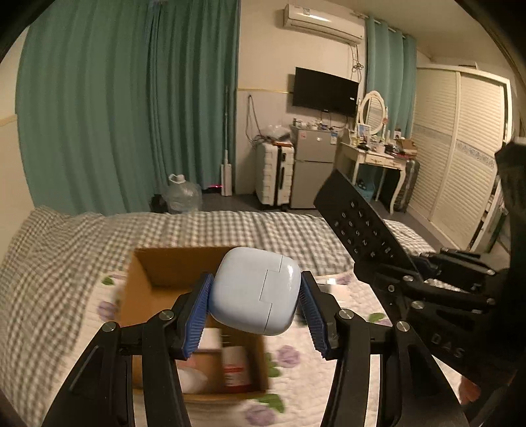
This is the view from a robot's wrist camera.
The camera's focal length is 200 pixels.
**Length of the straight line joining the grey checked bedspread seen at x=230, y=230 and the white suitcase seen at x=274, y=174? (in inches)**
53

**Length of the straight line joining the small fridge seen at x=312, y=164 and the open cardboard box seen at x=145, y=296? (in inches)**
69

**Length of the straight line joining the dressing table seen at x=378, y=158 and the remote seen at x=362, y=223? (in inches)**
78

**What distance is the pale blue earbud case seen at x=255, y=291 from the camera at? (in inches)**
4

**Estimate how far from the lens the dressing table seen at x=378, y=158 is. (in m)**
1.64

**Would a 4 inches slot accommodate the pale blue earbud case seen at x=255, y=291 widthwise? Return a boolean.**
True

